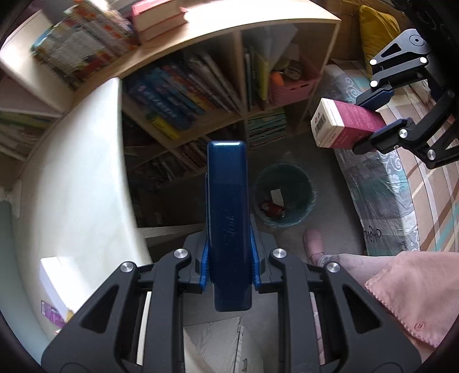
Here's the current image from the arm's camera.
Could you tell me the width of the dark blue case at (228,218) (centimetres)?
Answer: 2.0 cm
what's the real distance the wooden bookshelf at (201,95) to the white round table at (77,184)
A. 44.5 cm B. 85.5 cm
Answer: A
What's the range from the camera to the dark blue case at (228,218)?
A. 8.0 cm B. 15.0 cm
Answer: A
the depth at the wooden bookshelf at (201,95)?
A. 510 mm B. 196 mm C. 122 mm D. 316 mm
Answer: A
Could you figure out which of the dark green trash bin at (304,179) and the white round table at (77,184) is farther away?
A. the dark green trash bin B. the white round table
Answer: A
